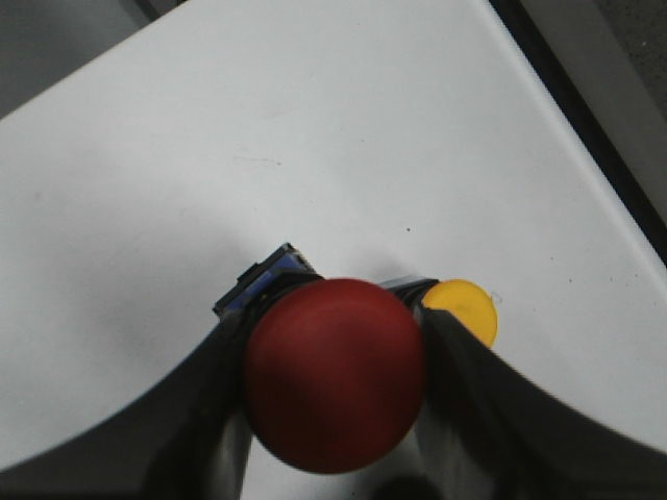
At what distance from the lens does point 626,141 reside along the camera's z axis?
0.318 meters

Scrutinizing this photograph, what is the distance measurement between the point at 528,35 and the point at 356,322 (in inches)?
11.29

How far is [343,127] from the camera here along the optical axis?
287 millimetres

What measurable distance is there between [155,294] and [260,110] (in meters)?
0.108

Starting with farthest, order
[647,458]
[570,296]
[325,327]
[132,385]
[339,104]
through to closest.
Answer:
[570,296]
[339,104]
[132,385]
[325,327]
[647,458]

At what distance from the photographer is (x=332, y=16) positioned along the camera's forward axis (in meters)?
0.288

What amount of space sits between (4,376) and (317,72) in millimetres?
211

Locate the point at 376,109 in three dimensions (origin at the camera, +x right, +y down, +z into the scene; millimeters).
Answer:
(24, -67, 294)

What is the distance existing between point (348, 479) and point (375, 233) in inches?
5.29

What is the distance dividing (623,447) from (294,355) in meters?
0.056

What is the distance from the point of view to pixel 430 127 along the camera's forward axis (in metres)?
0.305

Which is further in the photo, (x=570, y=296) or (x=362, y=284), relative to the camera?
(x=570, y=296)

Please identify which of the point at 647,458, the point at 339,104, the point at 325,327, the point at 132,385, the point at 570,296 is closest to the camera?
the point at 647,458

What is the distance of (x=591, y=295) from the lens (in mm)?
336

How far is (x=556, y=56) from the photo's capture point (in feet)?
1.062

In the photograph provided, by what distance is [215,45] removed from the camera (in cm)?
26.6

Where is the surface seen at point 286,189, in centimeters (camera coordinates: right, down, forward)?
(-2.6, -2.0, 27.4)

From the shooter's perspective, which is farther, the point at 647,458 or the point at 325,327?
the point at 325,327

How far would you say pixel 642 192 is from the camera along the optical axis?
0.340 meters

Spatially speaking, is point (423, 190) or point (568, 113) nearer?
point (423, 190)

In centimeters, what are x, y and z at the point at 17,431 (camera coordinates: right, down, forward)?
(-14.1, 9.1, 22.8)

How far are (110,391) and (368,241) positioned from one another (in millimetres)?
149

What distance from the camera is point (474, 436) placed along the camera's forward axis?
8.2cm
